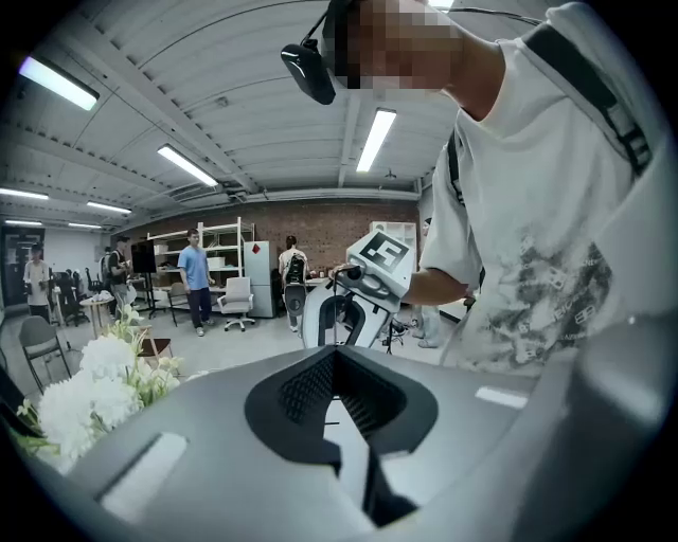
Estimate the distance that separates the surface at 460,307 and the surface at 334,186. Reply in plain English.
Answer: Between the surface at 460,307 and the surface at 334,186, the distance is 3.72 m.
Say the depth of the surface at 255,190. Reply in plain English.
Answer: The distance between the lens and the surface at 255,190 is 3.32 m.
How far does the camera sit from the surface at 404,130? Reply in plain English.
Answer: The camera's distance to the surface at 404,130 comes out to 1.76 m.
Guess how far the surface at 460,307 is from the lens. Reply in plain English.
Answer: In camera coordinates, the surface at 460,307 has a depth of 2.40 m.
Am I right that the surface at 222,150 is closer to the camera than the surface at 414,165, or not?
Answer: Yes
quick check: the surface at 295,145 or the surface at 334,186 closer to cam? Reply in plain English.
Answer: Looking at the surface at 295,145 and the surface at 334,186, what sits nearer the lens is the surface at 295,145.
